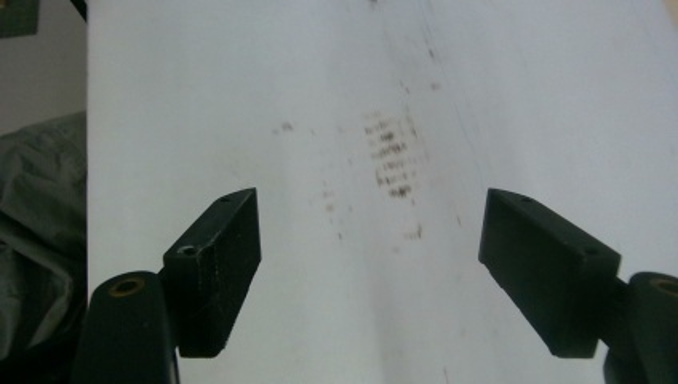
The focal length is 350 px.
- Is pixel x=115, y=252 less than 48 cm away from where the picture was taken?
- yes
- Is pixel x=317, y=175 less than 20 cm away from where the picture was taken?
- no
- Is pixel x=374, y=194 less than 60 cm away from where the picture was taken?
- yes
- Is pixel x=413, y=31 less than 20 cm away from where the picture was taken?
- no
